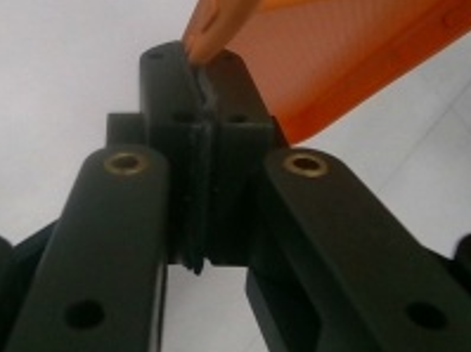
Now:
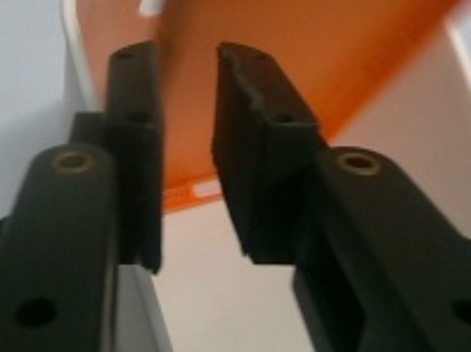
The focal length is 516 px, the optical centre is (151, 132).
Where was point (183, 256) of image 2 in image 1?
out of view
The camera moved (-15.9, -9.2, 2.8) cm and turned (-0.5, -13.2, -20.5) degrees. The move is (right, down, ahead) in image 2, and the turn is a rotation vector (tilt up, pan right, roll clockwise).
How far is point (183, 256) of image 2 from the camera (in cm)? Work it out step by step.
In image 1: out of view, so can't triangulate
Estimated depth ≈ 19.3 cm
